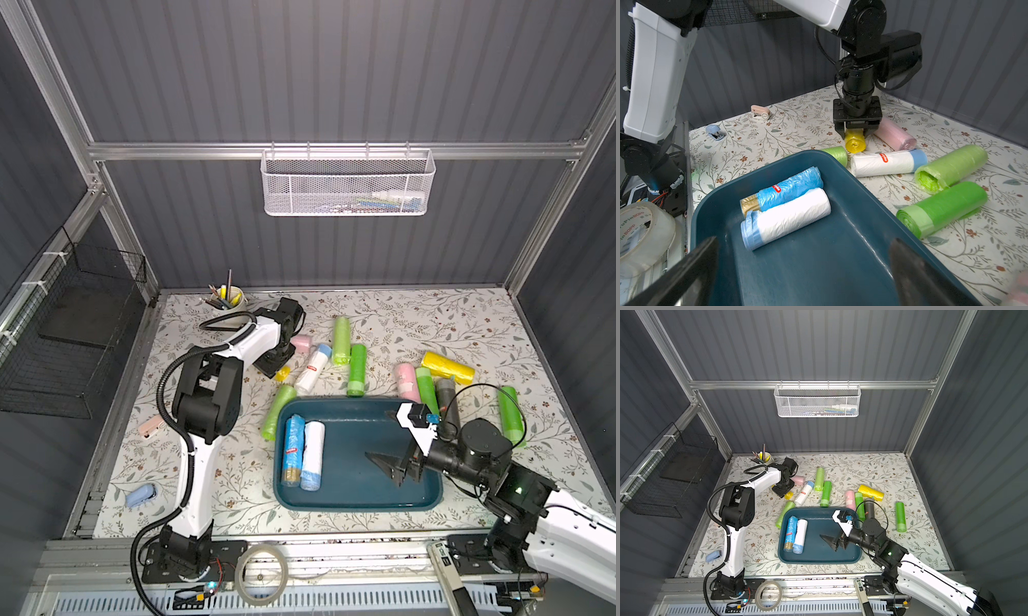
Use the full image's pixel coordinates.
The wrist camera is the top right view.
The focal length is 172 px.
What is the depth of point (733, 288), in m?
0.241
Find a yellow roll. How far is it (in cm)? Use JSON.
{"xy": [855, 140], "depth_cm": 41.1}
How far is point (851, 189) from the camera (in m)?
0.286
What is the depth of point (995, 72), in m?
0.425
